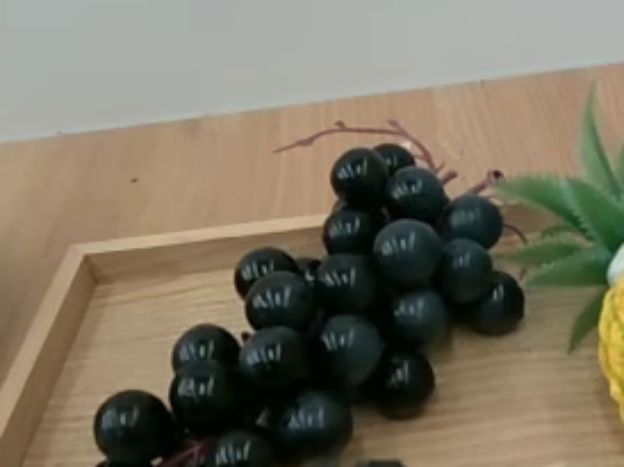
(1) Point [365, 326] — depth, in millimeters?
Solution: Approx. 259 millimeters.
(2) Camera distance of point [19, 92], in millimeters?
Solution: Approx. 498 millimeters.
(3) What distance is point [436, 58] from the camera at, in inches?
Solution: Approx. 18.4 inches.
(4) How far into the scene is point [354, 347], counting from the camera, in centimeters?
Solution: Approx. 25.7 centimeters.
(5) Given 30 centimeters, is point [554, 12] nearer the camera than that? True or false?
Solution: False.
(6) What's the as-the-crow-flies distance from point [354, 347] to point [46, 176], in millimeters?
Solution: Approx. 270 millimeters.
